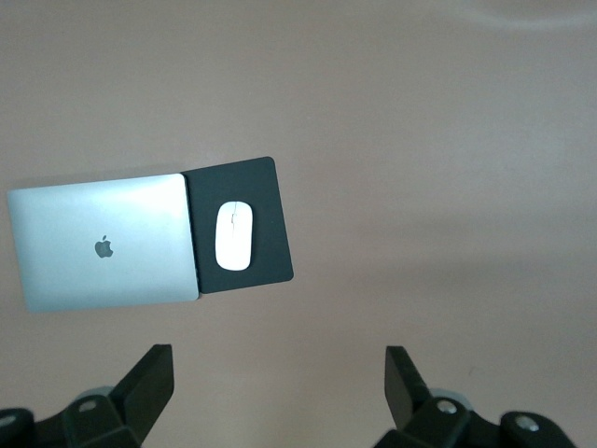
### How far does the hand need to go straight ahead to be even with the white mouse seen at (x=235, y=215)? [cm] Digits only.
42.8

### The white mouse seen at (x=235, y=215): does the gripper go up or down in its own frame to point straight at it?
up

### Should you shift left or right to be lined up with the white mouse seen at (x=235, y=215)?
left

